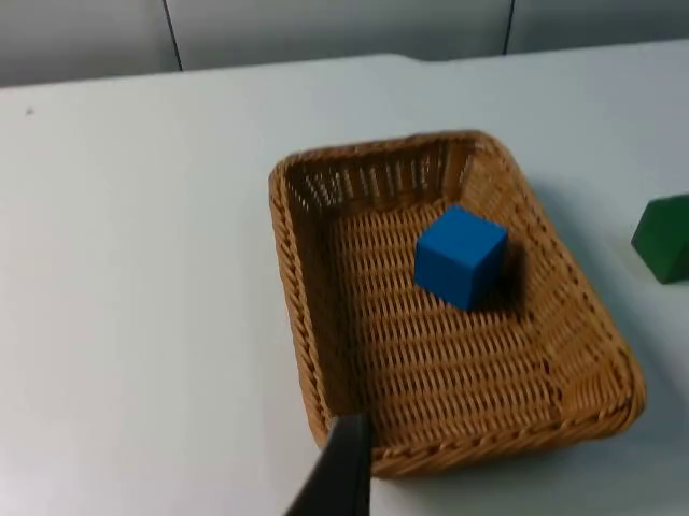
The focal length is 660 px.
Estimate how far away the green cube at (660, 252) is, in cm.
51.7
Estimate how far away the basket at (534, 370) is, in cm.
44.2
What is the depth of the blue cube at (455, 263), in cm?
49.5
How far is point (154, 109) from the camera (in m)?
0.720
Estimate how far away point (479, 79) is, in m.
0.740
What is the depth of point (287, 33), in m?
0.805
